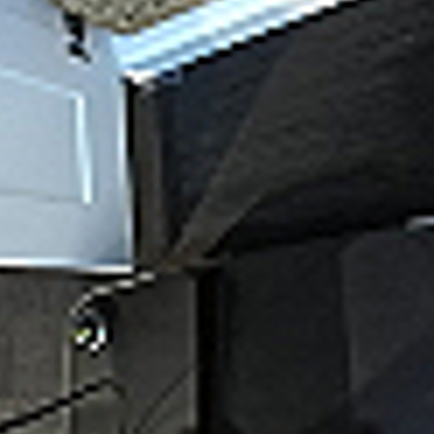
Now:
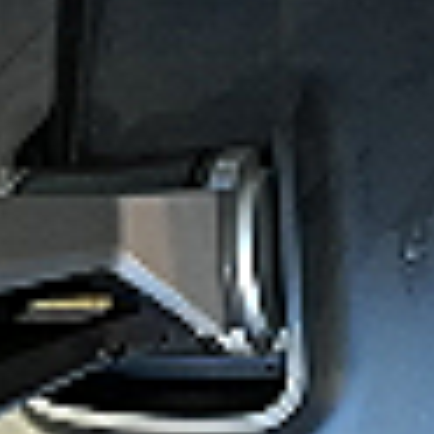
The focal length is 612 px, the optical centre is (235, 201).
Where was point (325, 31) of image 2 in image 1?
[377, 394]
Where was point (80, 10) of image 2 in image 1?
[215, 349]
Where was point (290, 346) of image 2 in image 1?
out of view
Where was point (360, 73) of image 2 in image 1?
[404, 430]
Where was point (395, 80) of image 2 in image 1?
out of view
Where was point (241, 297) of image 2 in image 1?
out of view
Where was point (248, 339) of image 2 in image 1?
out of view
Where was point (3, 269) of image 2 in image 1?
out of view
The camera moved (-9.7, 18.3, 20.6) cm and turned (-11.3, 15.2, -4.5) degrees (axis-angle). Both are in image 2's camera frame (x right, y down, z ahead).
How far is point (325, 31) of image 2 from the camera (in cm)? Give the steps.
Same point in image 1: (377, 394)
Lens distortion: small
Without the rotation = (377, 394) rotated by (11.3, -15.2, 4.5) degrees = (200, 268)
Parallax in y = 268 - 31 = 237 px
Pixels from centre = 268 - 201 = 67 px
Depth = (focal length * move down - pixels from centre * move ahead) / parallax = (612 * 18.3 - 67 * 20.6) / 237 = (11199.6 - 1380.2) / 237 = 9819.4 / 237 = 41.4 cm
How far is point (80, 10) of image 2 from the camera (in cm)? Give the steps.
Same point in image 1: (215, 349)
Lens distortion: small
Without the rotation = (215, 349) rotated by (11.3, -15.2, 4.5) degrees = (42, 220)
Parallax in y = 220 - 10 = 210 px
Pixels from centre = 220 - 201 = 19 px
Depth = (focal length * move down - pixels from centre * move ahead) / parallax = (612 * 18.3 - 19 * 20.6) / 210 = (11199.6 - 391.4) / 210 = 10808.2 / 210 = 51.5 cm
